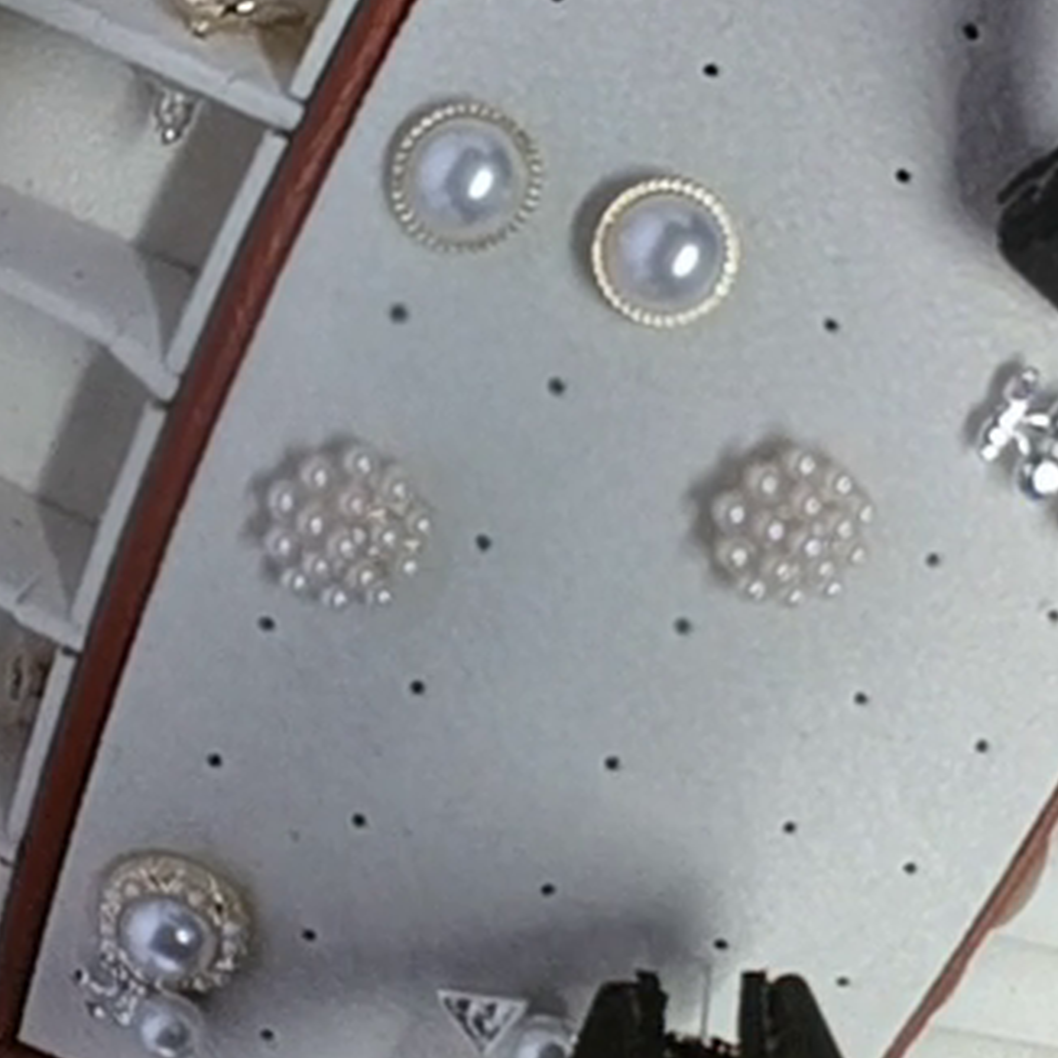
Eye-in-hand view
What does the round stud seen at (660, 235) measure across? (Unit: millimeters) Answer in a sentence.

I'd say 12 millimeters.

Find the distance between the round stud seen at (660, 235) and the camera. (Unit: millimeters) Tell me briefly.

Somewhere near 88 millimeters.

